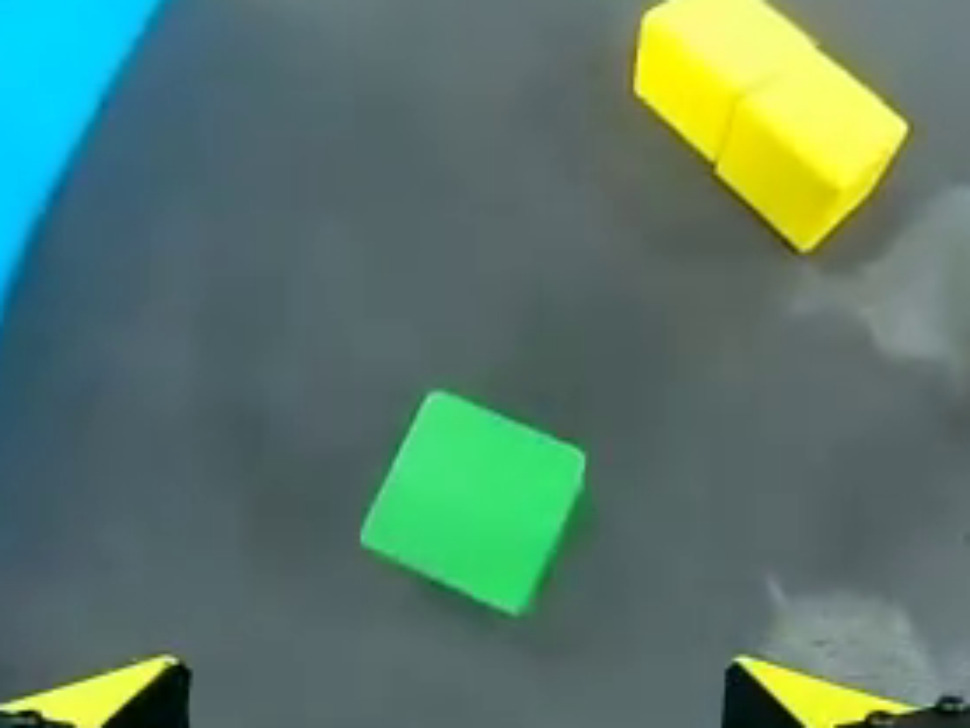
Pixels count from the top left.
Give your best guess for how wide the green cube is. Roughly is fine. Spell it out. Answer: three centimetres
